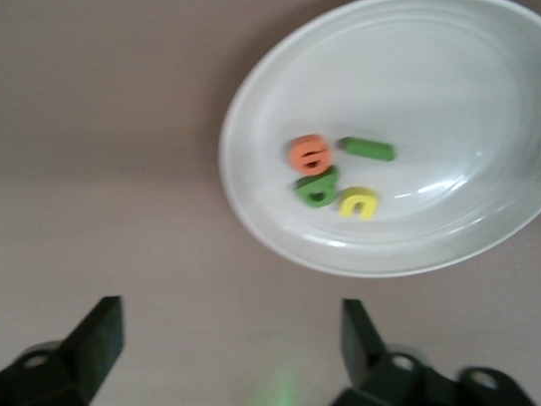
### Please estimate how far the beige plate seen at (458, 78) lies ahead of the gripper tips along its pointing axis.
About 5.6 centimeters.

### Determine the left-right offset of the beige plate seen at (458, 78) from the fingertips.
11.9 centimeters right.

### In the gripper's own frame, what's the up/down move from the current aim to the beige plate seen at (458, 78)?
Estimate: 10.3 centimeters up.

